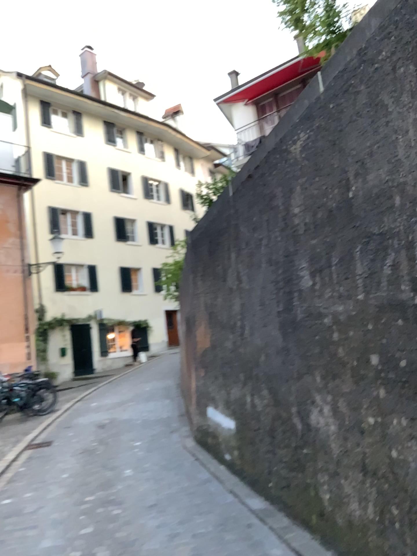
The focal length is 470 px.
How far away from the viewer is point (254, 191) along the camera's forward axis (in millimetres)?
4121

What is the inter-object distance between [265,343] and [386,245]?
1.61 meters

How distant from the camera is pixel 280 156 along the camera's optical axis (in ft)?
11.9

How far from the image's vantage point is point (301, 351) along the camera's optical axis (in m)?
3.19

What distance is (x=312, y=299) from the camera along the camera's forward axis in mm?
3078

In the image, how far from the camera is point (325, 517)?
2.83 m

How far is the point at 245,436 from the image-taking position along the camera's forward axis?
4141mm

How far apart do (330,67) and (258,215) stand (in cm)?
136

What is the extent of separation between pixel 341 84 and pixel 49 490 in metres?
4.46

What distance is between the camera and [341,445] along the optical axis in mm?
2695

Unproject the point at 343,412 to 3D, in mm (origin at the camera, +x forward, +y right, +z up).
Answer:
(2686, 780, -809)

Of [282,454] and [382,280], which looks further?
[282,454]

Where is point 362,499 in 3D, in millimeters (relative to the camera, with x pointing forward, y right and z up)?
(2477, 823, -1207)

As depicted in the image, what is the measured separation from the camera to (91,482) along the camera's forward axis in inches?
187

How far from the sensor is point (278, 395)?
3.52 m

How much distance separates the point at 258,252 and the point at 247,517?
6.85ft

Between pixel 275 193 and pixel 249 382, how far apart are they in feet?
5.33

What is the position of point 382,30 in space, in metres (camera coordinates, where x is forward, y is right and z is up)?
(2.42, 0.91, 1.25)

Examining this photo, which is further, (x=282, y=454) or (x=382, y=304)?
(x=282, y=454)

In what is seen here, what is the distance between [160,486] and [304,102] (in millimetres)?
3611
